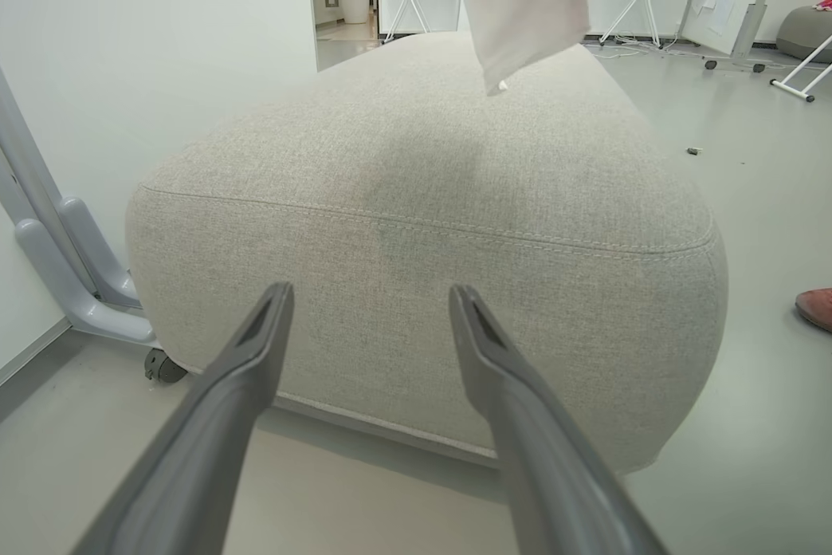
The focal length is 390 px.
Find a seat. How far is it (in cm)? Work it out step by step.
Pixel: (424, 200)
Opposite edges: (128, 209), (726, 276)
Size in the image = √((726 - 128)² + (276 - 209)²) = 602 px
Real size ≈ 48.7 cm
Depth = focal length · real size / size in the image = 390 · 48.7 / 602 = 31.5 cm
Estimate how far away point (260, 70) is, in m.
0.946
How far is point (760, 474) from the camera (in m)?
0.413
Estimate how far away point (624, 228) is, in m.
0.256
